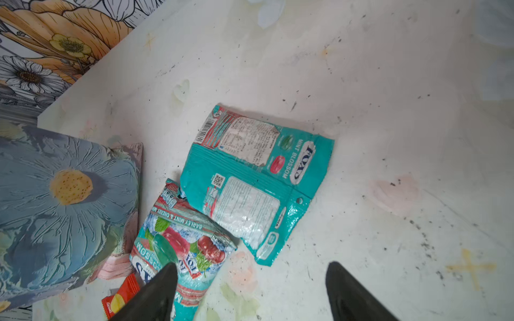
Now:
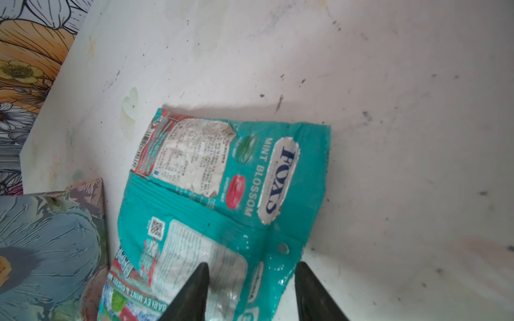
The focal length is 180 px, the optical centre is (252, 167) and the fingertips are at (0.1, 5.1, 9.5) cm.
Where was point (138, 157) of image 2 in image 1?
[203, 135]
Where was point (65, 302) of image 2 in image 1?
[116, 224]
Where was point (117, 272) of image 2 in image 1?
[161, 205]
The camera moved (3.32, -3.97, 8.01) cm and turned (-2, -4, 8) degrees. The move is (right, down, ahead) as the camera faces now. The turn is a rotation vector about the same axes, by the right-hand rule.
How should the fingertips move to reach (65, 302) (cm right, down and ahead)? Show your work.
In image 1: (116, 224)
Lens distortion: small
With the camera's turn undone = (116, 224) rotated by (2, 4, -8) degrees = (144, 231)
Disparity in x = 144 - 65 = 79 px
Pixels from centre = 144 - 252 = -108 px
Depth = (focal length * move right - pixels from centre * move ahead) / disparity = (180 * 3.32 - (-108) * 8.01) / 79 = (597.6 - (-865.08)) / 79 = 1462.68 / 79 = 18.5 cm
Right of the camera: about -19.3 cm
Down from the camera: about 12.9 cm
From the fingertips = (right, down, depth) - fingertips = (-19.3, 12.9, 18.5) - (0.1, 5.1, 9.5) = (-19.4, 7.8, 9.0) cm
Between the fingers? no
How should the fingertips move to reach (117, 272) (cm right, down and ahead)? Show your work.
In image 1: (161, 205)
Lens distortion: small
With the camera's turn undone = (161, 205) rotated by (2, 4, -8) degrees = (182, 208)
Disparity in x = 182 - 117 = 65 px
Pixels from centre = 182 - 252 = -70 px
Depth = (focal length * move right - pixels from centre * move ahead) / disparity = (180 * 3.32 - (-70) * 8.01) / 65 = (597.6 - (-560.7)) / 65 = 1158.3 / 65 = 17.8 cm
Right of the camera: about -13.4 cm
Down from the camera: about 9.7 cm
From the fingertips = (right, down, depth) - fingertips = (-13.4, 9.7, 17.8) - (0.1, 5.1, 9.5) = (-13.5, 4.6, 8.3) cm
Between the fingers? no
